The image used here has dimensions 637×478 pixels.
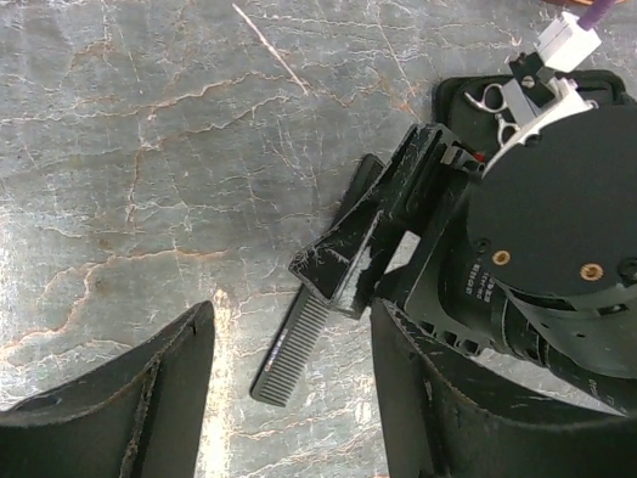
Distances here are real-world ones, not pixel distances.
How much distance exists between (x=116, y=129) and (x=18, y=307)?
10.8 cm

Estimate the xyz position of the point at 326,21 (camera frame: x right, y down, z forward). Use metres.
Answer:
(0.005, -0.144, 0.319)

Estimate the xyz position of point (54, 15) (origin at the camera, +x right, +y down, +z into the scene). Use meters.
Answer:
(-0.138, -0.117, 0.243)

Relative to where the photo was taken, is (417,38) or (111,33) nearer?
(111,33)

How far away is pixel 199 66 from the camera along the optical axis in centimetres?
28.1

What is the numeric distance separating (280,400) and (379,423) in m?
0.088

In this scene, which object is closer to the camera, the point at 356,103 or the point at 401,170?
the point at 401,170

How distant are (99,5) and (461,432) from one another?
278 mm

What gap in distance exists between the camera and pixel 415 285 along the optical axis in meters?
0.218

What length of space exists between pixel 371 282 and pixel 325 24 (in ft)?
0.603

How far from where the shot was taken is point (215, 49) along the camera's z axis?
0.285 metres

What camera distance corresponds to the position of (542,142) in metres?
0.133

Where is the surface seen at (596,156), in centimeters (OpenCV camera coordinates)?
(6.9, -2.1, 12.1)

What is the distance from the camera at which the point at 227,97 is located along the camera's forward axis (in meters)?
0.290

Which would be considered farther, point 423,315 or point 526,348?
point 423,315

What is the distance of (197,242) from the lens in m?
0.285

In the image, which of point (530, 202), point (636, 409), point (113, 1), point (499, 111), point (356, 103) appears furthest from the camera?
point (499, 111)

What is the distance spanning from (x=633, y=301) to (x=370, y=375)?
25.5 cm

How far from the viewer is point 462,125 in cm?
36.9

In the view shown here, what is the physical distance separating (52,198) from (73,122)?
0.139ft

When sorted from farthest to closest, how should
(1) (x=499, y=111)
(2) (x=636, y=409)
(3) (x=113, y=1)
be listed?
(1) (x=499, y=111)
(3) (x=113, y=1)
(2) (x=636, y=409)

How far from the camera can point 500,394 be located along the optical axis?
7.8cm

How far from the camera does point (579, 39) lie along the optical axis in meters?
0.213
